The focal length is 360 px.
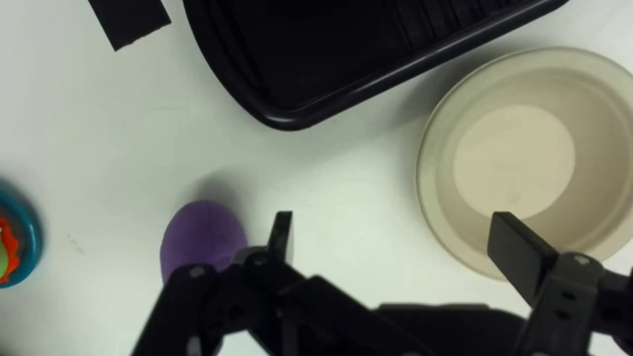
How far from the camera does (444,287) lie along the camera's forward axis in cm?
29.9

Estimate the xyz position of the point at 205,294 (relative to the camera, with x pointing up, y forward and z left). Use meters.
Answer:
(-0.031, 0.099, 0.031)

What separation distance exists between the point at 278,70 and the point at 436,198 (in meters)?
0.152

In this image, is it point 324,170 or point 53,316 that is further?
point 53,316

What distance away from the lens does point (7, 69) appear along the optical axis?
27.7 centimetres

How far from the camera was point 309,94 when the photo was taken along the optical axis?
27.1 cm

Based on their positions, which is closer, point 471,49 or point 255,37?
point 471,49

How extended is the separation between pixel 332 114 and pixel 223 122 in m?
0.088

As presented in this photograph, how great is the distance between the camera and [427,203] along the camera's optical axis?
0.270m

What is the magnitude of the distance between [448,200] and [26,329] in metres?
0.383

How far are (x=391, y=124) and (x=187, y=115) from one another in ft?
0.511

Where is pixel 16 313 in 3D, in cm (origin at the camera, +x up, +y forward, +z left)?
(-11.9, 32.2, 26.8)

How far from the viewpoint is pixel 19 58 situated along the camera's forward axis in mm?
275

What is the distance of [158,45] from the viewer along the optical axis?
26.9 centimetres

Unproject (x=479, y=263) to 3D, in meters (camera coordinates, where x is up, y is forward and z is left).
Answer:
(-0.063, 0.274, -0.121)

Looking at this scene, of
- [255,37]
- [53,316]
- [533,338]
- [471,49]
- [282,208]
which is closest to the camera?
[533,338]

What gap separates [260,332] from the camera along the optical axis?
4.49 inches

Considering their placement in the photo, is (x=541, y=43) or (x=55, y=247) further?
(x=55, y=247)

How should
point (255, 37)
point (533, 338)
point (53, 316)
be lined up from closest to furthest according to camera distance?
1. point (533, 338)
2. point (255, 37)
3. point (53, 316)

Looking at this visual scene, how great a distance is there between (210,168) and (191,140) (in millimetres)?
26

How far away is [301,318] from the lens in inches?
3.53

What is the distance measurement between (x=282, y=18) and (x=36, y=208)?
9.94 inches

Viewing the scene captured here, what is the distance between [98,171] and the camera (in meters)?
0.291
